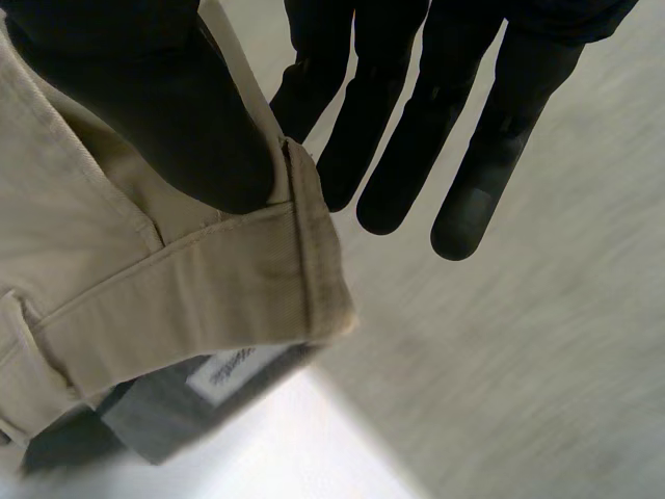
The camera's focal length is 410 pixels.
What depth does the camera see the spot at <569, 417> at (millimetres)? 628
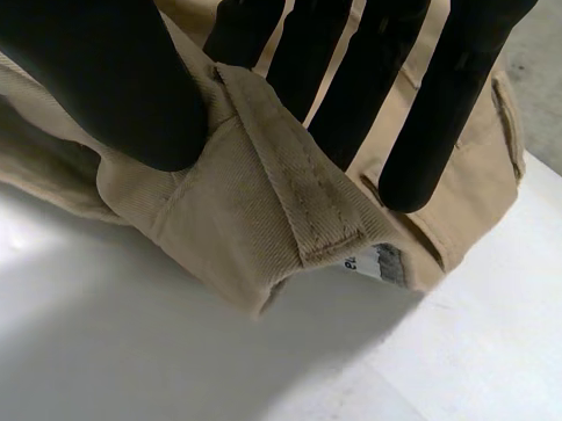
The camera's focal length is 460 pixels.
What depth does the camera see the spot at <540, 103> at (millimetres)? 599
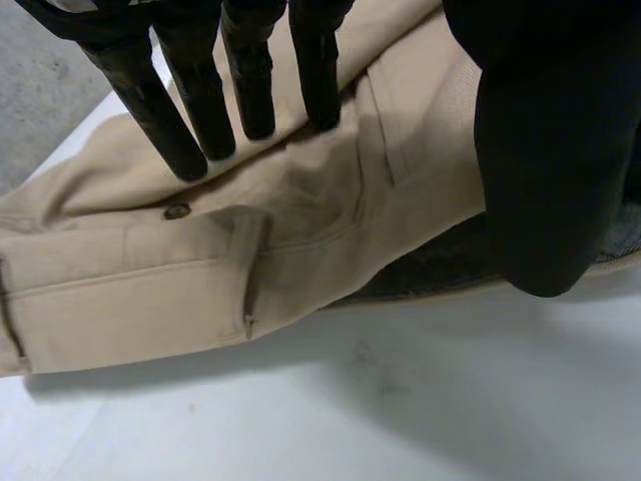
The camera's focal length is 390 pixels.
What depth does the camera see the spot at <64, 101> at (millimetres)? 629
